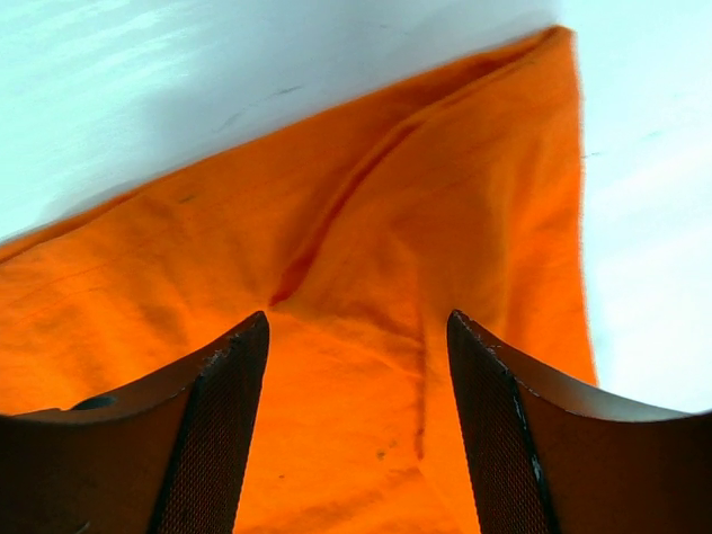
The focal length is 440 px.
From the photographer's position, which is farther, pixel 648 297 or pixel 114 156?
pixel 648 297

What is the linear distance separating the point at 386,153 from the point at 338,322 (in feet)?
0.22

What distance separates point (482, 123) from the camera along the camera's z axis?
5.40 inches

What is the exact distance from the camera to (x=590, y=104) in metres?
0.16

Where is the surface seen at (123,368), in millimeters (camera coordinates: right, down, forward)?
(-84, 37, 158)

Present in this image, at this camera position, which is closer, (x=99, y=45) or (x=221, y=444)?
(x=221, y=444)

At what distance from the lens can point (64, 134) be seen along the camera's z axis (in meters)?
0.13

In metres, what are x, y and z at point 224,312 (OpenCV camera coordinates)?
(-0.047, 0.017, 0.159)

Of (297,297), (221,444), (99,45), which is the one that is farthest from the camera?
(297,297)

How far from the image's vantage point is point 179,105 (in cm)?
13.1

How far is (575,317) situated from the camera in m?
0.19

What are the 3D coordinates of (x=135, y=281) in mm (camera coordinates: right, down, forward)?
(-73, 5, 147)

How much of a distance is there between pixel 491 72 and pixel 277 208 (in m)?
0.08

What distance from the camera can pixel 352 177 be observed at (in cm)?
14.5

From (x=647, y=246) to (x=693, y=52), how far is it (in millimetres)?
77

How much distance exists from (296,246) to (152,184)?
0.05m

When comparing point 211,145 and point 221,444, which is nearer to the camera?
point 221,444

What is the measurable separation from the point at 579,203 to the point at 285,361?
5.09 inches

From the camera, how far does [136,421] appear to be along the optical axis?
6.4 cm

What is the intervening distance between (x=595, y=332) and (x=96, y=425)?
0.687 feet

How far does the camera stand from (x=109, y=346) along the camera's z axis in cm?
15.4

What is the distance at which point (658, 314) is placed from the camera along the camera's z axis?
8.28 inches

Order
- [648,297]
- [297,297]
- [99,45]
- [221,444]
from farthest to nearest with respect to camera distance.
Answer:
[648,297] > [297,297] > [99,45] > [221,444]
